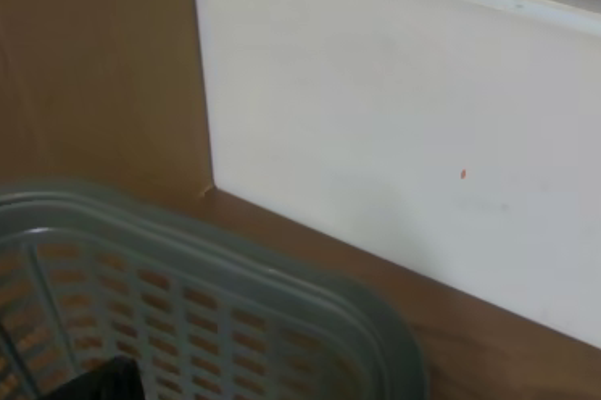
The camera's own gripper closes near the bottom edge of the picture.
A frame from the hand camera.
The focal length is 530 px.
sideways offset of the grey basket at (x=179, y=329) from fingertips (centimeters): 13 to the left
the grey basket at (x=179, y=329) forward distance from tips along the gripper's axis (centimeters): 20
